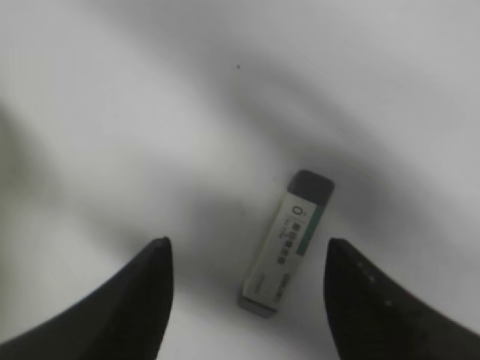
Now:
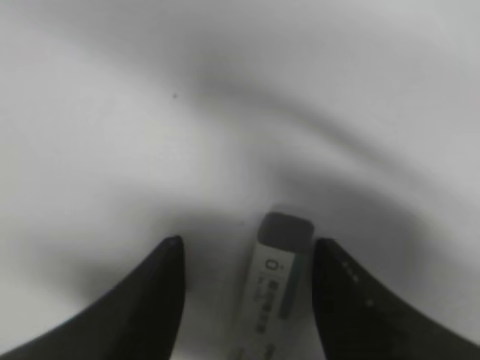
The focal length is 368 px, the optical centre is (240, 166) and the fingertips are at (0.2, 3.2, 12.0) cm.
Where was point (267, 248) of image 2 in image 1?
[295, 197]
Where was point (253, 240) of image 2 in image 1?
[283, 192]
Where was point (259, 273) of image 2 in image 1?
[286, 216]
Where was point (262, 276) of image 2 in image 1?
[288, 218]
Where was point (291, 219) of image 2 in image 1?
[317, 177]
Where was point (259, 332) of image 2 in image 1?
[279, 262]
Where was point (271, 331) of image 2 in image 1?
[288, 263]
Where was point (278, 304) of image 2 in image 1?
[298, 243]
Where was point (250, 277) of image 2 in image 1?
[278, 219]
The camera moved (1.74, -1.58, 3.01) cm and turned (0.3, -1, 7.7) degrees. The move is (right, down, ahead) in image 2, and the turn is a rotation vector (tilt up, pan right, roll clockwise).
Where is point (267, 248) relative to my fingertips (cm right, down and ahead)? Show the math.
In image 1: (295, 197)
Lens distortion: small
Without the rotation = (295, 197) rotated by (-0.3, 1, -7.7) degrees = (305, 191)
Disparity in y = 191 - 248 = -57 px
Pixels from centre = 191 - 166 = 25 px
Depth = (focal length · move down - pixels from centre · move ahead) / disparity = (368 · (-1.58) - 25 · 3.01) / (-57) = (-581.44 - 75.25) / (-57) = -656.69 / (-57) = 11.5 cm
Right of the camera = (x - centre x) · depth / focal length = (267 - 240) · 11.5 / 368 = 0.8 cm
Down from the camera = (y - centre y) · depth / focal length = (248 - 166) · 11.5 / 368 = 2.6 cm
Offset = (right, down, depth) - fingertips = (0.8, 2.6, 11.5) - (0.2, 3.2, 12.0) = (0.6, -0.6, -0.5) cm
Between the fingers? yes
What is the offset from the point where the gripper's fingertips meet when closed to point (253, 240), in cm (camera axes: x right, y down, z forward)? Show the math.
In image 1: (283, 192)
Lens distortion: small
Without the rotation = (283, 192) rotated by (-0.3, 1, -7.7) degrees = (293, 188)
Disparity in y = 188 - 240 = -52 px
Pixels from centre = 188 - 166 = 22 px
Depth = (focal length · move down - pixels from centre · move ahead) / disparity = (368 · (-1.58) - 22 · 3.01) / (-52) = (-581.44 - 66.22) / (-52) = -647.66 / (-52) = 12.5 cm
Right of the camera = (x - centre x) · depth / focal length = (253 - 240) · 12.5 / 368 = 0.4 cm
Down from the camera = (y - centre y) · depth / focal length = (240 - 166) · 12.5 / 368 = 2.5 cm
Offset = (right, down, depth) - fingertips = (0.4, 2.5, 12.5) - (0.2, 3.2, 12.0) = (0.2, -0.7, 0.5) cm
Between the fingers? maybe
